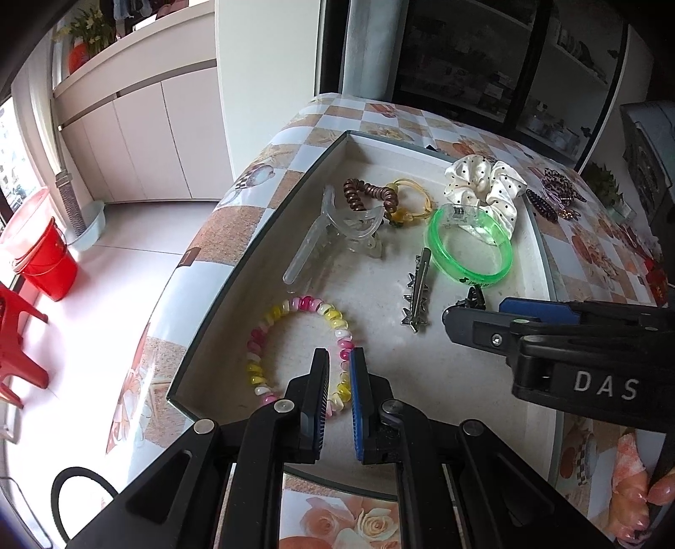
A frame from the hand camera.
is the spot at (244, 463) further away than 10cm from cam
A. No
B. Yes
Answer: A.
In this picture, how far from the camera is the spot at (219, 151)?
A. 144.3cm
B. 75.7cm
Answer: B.
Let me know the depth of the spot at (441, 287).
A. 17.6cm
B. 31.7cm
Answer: A.
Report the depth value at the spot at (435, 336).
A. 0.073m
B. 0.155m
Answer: B.
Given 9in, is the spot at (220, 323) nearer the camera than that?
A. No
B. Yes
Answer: B.
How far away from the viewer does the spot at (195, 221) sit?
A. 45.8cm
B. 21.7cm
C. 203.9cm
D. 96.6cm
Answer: D.
